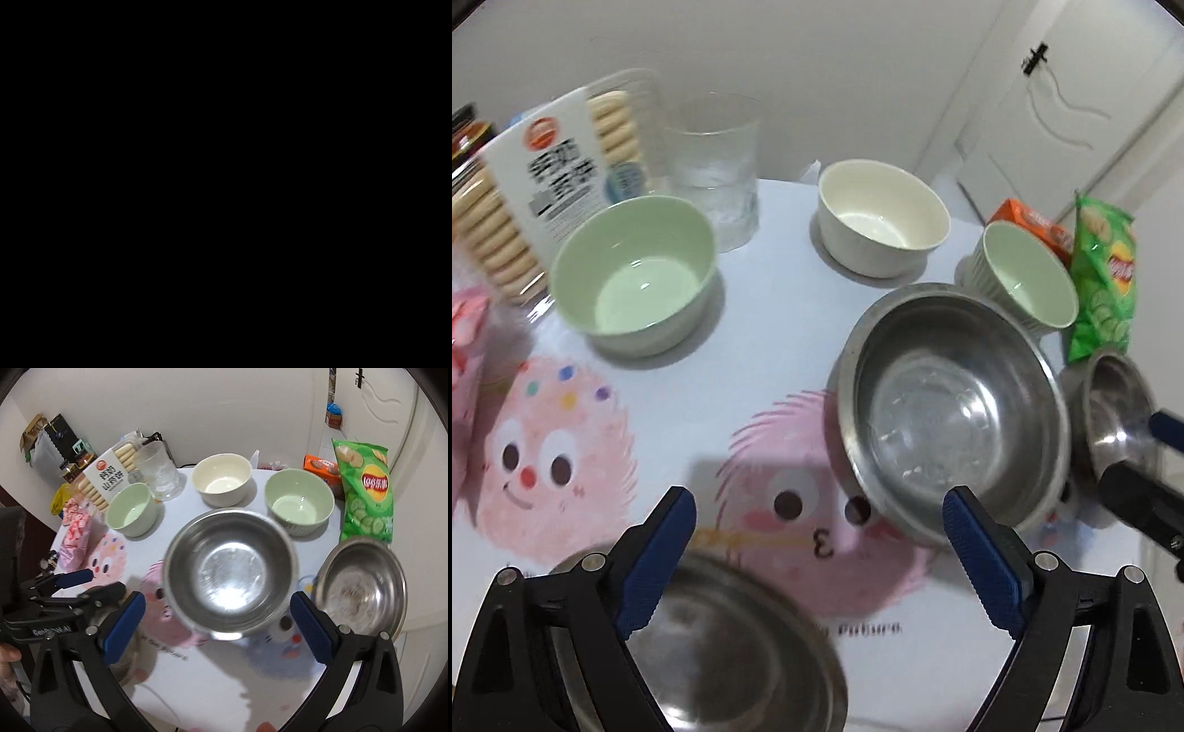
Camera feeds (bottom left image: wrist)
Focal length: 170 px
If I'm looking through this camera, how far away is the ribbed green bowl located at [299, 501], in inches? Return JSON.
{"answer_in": 11.6}
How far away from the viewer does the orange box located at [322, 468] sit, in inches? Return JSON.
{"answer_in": 10.0}
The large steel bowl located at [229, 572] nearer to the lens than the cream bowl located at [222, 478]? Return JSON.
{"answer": true}
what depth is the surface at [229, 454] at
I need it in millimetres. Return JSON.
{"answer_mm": 307}
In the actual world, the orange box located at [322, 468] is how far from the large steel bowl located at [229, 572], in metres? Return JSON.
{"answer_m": 0.253}
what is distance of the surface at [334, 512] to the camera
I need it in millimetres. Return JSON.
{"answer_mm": 270}
